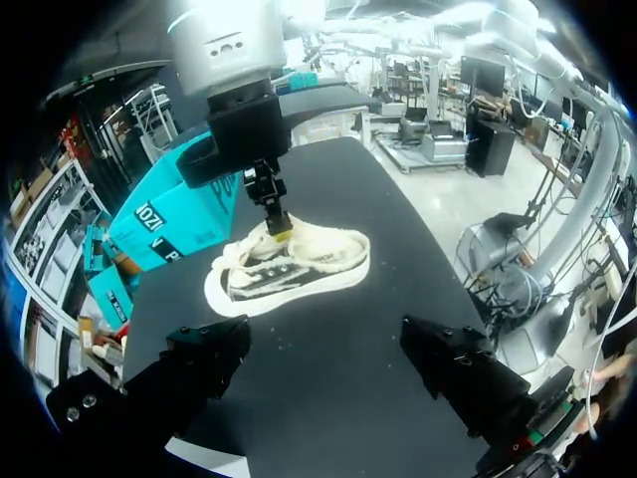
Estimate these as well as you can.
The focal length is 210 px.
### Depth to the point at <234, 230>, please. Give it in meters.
0.428 m

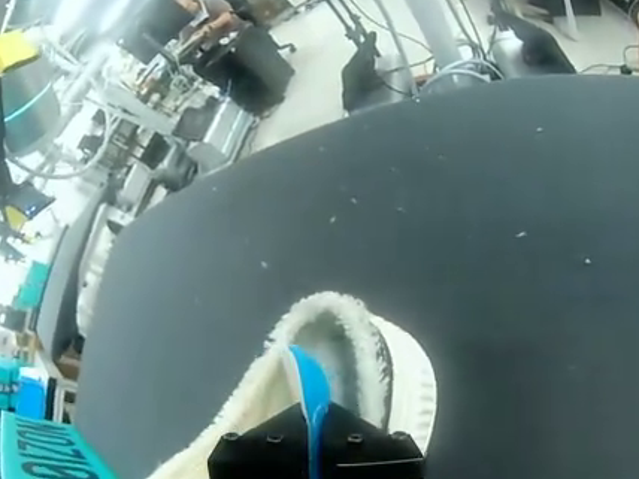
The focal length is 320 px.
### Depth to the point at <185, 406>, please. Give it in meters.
0.217 m

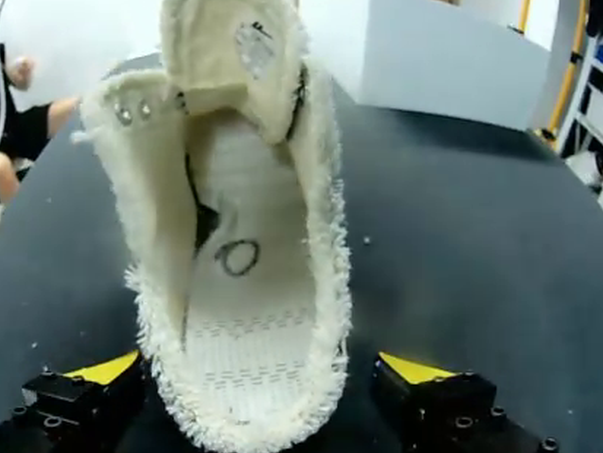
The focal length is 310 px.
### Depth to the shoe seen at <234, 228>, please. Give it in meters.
0.167 m

